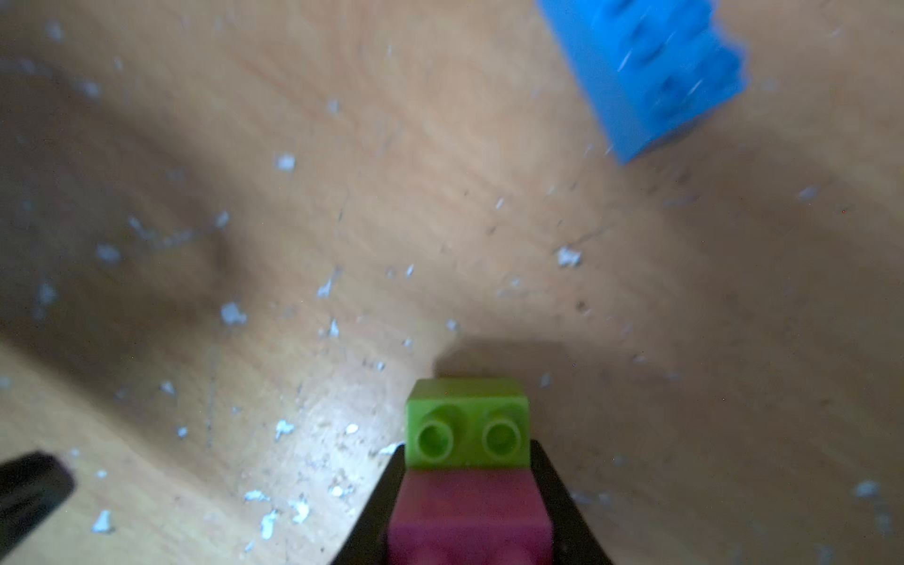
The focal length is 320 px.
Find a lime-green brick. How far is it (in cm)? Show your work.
Pixel: (467, 425)
Opposite edges: (405, 424), (530, 422)
Size in pixels = sqrt((530 - 405)**2 + (424 - 422)**2) = 125 px
Physical size ~ 3.0 cm
Depth = focal length * physical size / size in pixels = 320 * 3.0 / 125 = 7.7 cm
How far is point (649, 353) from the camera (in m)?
0.105
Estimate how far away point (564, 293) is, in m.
0.106
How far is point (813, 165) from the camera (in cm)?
10.6
